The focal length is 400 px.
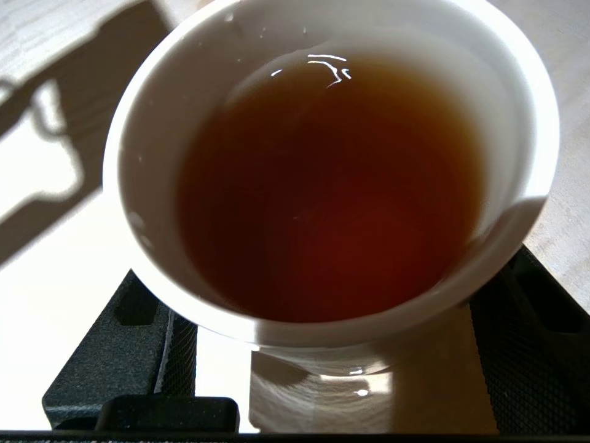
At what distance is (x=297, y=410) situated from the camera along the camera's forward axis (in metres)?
0.141

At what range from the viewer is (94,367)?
0.066 m

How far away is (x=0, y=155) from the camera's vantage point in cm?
23.0

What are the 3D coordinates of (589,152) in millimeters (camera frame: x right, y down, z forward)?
(115, -27, 150)

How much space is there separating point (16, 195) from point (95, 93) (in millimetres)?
71

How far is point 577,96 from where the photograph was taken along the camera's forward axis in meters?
0.159

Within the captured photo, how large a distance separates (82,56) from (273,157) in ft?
0.678

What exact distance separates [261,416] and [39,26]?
0.291m

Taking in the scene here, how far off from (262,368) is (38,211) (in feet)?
0.481

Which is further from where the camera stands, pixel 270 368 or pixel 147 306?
pixel 270 368

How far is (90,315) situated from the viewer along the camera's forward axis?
6.89 inches

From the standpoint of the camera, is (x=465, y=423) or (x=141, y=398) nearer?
(x=141, y=398)

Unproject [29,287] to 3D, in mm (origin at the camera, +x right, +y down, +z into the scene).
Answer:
(-126, 31, 189)

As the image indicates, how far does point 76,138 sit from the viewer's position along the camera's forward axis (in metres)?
0.220

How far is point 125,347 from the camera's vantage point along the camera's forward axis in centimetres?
6.9

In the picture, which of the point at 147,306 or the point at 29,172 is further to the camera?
the point at 29,172

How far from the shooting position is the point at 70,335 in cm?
17.4

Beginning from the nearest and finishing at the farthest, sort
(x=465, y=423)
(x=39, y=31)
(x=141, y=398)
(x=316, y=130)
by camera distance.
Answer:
(x=141, y=398) < (x=316, y=130) < (x=465, y=423) < (x=39, y=31)

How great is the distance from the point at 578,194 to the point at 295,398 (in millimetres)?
131

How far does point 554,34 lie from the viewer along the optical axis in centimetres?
17.1

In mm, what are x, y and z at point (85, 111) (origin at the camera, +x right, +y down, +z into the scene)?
(-120, -63, 227)

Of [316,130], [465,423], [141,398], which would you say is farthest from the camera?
[465,423]

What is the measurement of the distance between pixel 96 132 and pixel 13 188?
0.055 meters
